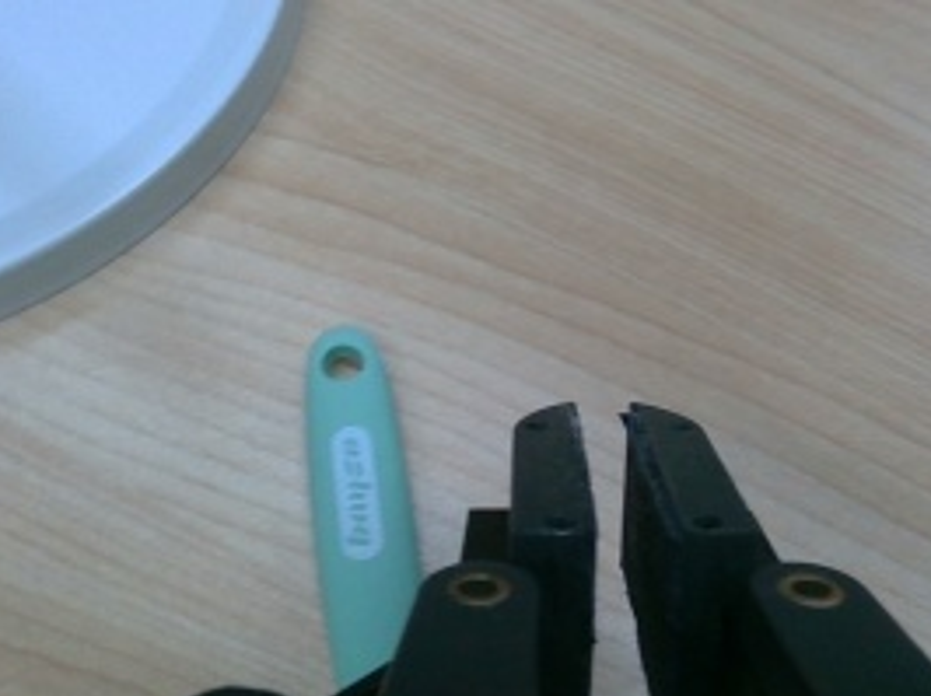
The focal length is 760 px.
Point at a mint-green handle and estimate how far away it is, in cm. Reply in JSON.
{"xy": [355, 456], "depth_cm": 13.7}
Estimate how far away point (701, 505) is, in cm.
7.8
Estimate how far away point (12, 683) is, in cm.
12.5
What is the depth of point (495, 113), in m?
0.179
